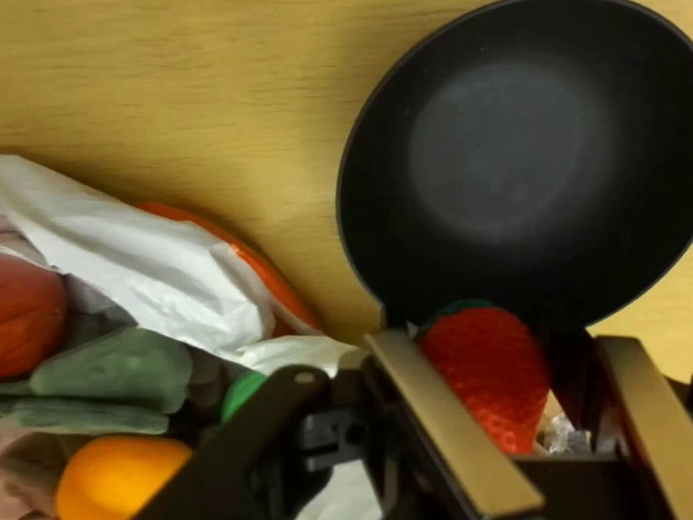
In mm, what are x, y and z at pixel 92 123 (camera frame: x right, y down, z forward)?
(-130, -70, 282)

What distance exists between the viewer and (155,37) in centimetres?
25.7

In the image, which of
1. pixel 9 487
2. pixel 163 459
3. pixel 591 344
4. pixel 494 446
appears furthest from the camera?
pixel 9 487

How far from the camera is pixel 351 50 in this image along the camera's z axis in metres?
0.26

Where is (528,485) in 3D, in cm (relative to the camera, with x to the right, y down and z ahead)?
(2.6, 3.2, 7.4)

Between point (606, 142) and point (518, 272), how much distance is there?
3.26 inches

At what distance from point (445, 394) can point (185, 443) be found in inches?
10.23

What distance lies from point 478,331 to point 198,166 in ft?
0.68

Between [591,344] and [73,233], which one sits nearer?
[591,344]

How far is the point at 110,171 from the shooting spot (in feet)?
0.98

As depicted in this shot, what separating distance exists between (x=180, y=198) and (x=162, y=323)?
73 millimetres

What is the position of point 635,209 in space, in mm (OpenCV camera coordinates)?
(153, -27, 272)

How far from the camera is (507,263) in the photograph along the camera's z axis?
0.30 metres

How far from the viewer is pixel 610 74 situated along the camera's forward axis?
0.816 feet

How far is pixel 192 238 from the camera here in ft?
0.92

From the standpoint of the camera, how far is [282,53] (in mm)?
260

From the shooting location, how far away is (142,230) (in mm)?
272

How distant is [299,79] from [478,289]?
14.5 centimetres

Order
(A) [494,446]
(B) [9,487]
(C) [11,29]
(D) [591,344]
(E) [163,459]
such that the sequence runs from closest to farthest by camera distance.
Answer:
1. (A) [494,446]
2. (D) [591,344]
3. (C) [11,29]
4. (E) [163,459]
5. (B) [9,487]

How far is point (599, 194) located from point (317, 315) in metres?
0.19

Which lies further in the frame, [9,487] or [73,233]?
[9,487]

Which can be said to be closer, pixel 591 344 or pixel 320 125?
pixel 591 344

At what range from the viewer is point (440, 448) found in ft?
0.28
